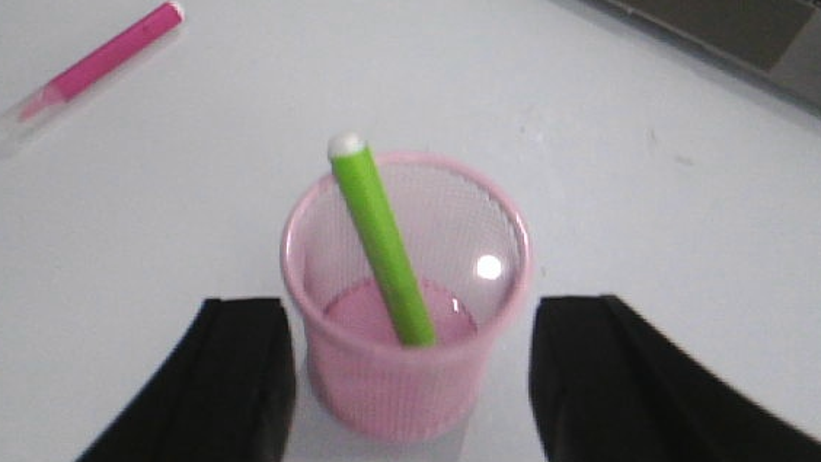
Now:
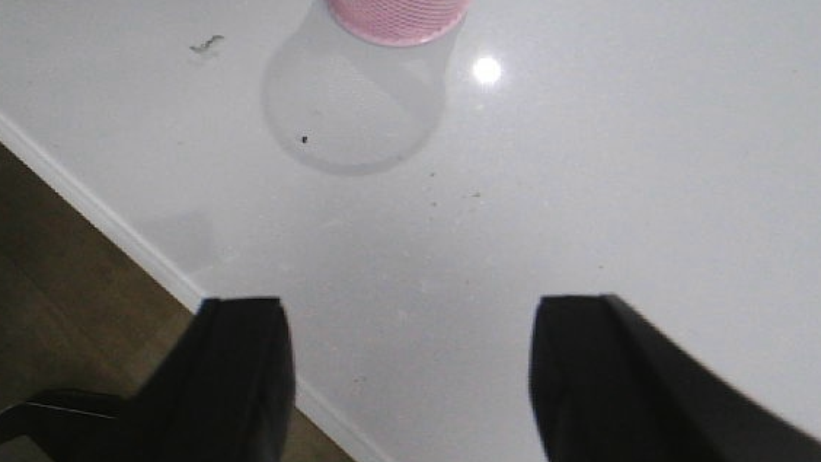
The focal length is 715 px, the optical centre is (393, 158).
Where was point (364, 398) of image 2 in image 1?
out of view
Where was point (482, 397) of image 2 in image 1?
out of view
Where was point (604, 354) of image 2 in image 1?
on the gripper
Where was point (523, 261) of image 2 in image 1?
out of view
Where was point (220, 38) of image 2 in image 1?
hidden
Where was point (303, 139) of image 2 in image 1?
out of view
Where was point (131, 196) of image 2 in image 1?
out of view
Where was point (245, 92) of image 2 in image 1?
out of view
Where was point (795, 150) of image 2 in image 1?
out of view
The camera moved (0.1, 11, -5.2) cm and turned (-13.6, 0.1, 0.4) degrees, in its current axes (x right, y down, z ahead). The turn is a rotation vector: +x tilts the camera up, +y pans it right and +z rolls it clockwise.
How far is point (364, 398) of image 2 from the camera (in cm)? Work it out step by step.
Same point in image 1: out of view, so can't triangulate
Depth by eye ≈ 30.3 cm
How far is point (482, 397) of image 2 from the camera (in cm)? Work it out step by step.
Same point in image 1: out of view, so can't triangulate
Depth by eye ≈ 30.6 cm
